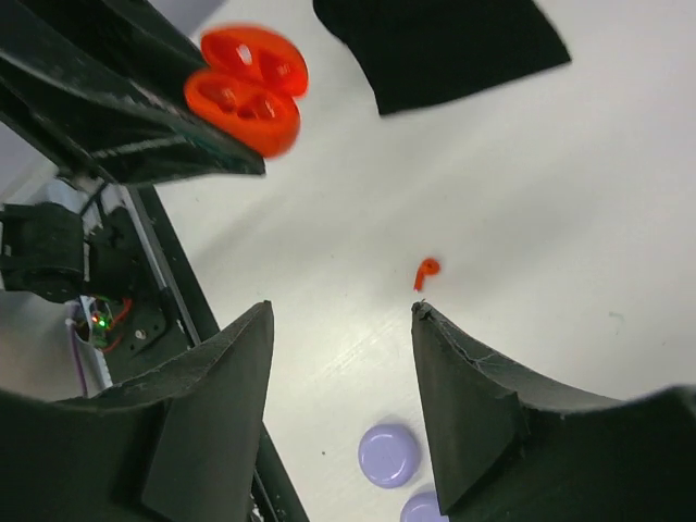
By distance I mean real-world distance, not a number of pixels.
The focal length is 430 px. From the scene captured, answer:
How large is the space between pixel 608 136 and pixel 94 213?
60.4cm

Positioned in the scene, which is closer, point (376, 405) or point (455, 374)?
point (455, 374)

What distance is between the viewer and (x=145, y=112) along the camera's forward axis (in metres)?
0.169

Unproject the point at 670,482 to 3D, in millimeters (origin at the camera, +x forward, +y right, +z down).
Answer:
(37, 28, 19)

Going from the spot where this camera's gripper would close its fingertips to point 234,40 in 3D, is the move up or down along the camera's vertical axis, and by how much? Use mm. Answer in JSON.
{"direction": "up", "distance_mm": 103}

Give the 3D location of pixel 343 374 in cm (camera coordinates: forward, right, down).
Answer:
(39.0, -0.4, 10.3)

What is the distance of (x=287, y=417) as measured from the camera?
403 mm

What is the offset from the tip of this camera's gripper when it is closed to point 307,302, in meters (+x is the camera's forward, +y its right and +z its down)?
(0.272, -0.038, 0.023)

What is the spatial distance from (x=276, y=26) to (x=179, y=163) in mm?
413

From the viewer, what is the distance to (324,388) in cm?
39.4

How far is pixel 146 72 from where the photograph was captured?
0.636ft

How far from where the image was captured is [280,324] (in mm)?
428

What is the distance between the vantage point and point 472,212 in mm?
377

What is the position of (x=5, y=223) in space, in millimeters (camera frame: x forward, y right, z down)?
(389, -317, -36)

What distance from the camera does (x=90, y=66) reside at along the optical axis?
15.9cm

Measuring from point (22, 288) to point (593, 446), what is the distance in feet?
1.622

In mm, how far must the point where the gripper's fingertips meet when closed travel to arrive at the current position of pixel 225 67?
111

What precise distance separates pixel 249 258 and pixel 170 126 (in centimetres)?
29.2

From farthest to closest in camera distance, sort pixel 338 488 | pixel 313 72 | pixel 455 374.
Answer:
pixel 313 72 > pixel 338 488 > pixel 455 374

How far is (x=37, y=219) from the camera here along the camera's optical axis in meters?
0.403

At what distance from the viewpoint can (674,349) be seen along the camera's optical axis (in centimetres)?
29.7

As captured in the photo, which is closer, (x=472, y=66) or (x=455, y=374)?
(x=455, y=374)

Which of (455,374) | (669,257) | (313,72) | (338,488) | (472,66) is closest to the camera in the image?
(455,374)

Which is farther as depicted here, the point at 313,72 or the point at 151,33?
the point at 313,72

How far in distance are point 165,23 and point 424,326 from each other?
166 millimetres

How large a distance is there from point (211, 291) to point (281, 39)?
13.90 inches

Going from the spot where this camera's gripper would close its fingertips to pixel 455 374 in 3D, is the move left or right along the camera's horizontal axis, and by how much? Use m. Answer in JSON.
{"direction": "right", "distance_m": 0.025}
